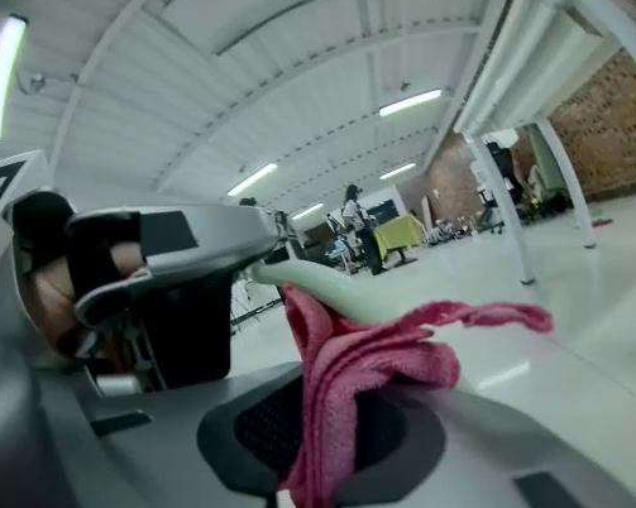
Input: What's the z-distance of the surface at (330,154) from the camera? Round it.
Output: 424 cm or so.
Input: What's the z-distance of the surface at (319,229) from the camera? Round it.
Output: 681 cm or so.
Input: What's the z-distance of the surface at (486,373) from the camera? Round it.
Output: 31 cm or so.
Input: What's the z-distance of the surface at (433,115) from the camera? Round it.
Output: 351 cm or so.
Input: What's the z-distance of the surface at (468,164) from the camera? Round it.
Output: 334 cm or so.
Input: What's the z-distance of the surface at (202,123) from the camera? Round it.
Output: 225 cm or so.
